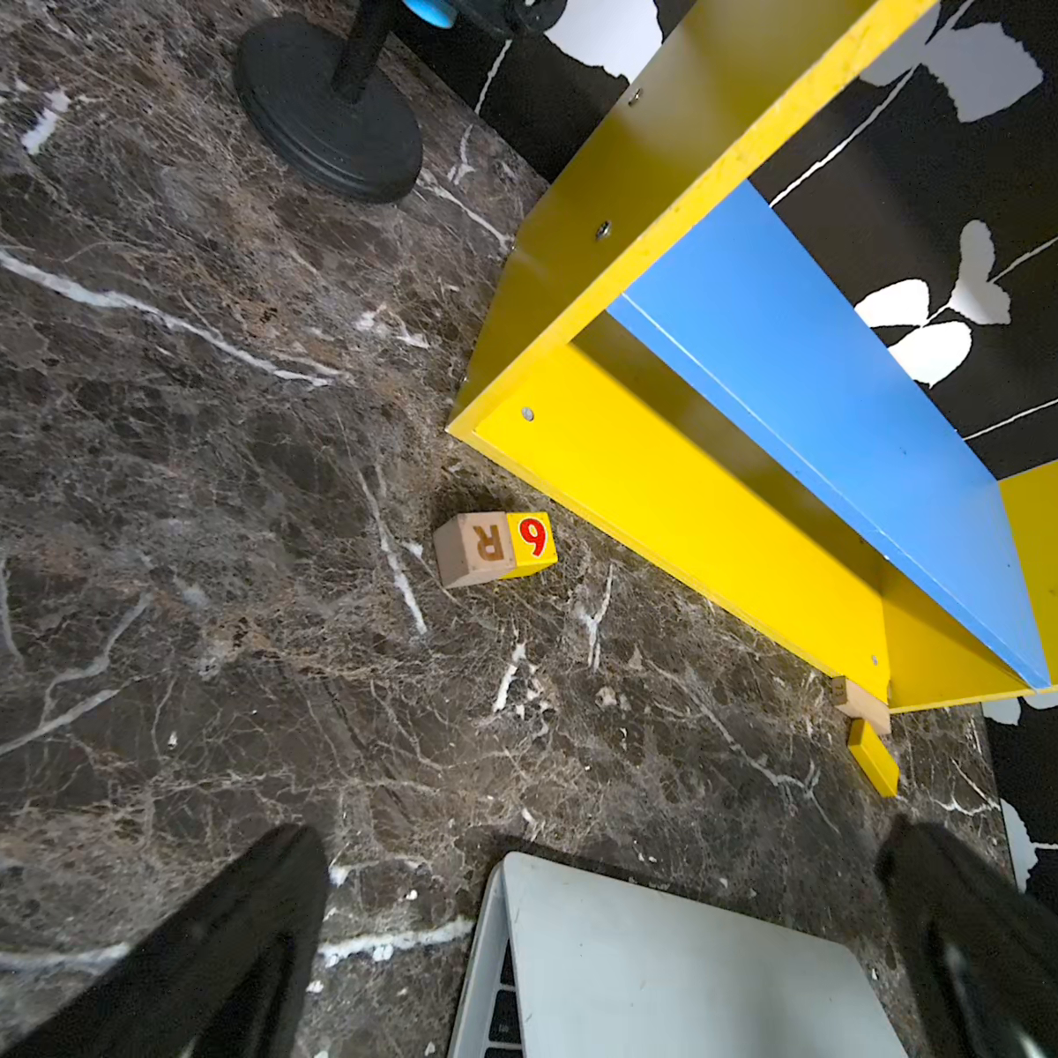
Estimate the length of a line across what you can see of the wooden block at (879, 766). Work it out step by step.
True span ~ 7.2 cm
Opposite edges: (851, 722), (897, 794)
Span in the image = sqrt((897 - 851)**2 + (794 - 722)**2) = 85 px
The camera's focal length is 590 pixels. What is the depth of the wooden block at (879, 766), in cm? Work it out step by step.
Distance = focal length * true span / span in the image = 590 * 7.2 / 85 = 50.0 cm
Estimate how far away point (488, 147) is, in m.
0.46
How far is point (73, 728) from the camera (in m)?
0.20
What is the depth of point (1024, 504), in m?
0.57
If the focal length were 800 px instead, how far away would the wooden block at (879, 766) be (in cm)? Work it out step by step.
Distance = focal length * true span / span in the image = 800 * 7.2 / 85 = 67.8 cm
